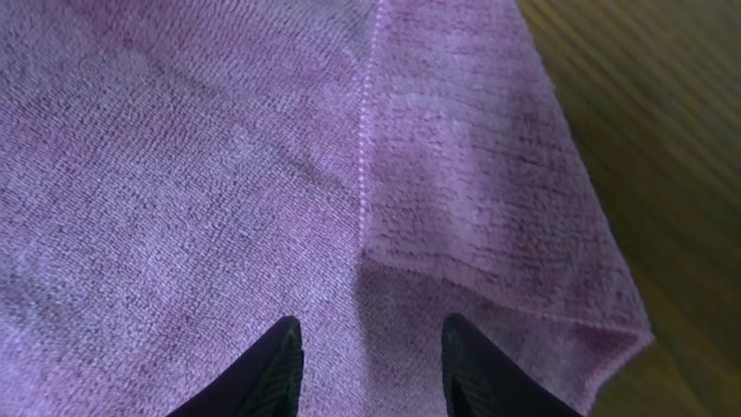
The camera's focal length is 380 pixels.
<question>Before approaching the purple cloth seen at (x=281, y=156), how far must I move horizontally and vertically to be lined up (inches)? Tell me briefly.</question>
<answer>1.3 inches to the left and 1.2 inches up.</answer>
<question>Report the distance the purple cloth lies ahead of the fingertips along the gripper's heading. Answer in inches. Tell me briefly.</question>
<answer>Approx. 2.5 inches.</answer>
